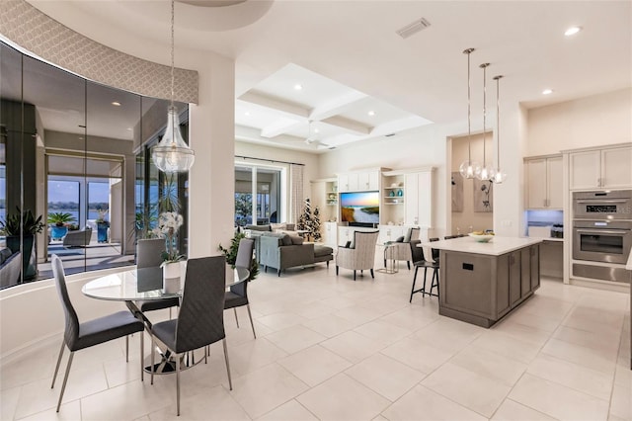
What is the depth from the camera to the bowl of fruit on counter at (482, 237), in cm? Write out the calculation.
Edges: (468, 235), (494, 235)
True size across the line of sight: about 36.0 cm
Size in the image = 494 - 468 = 26 px
Focal length: about 300 px
Distance = focal length * true size / size in the image = 300 * 36.0 / 26 = 415.4 cm
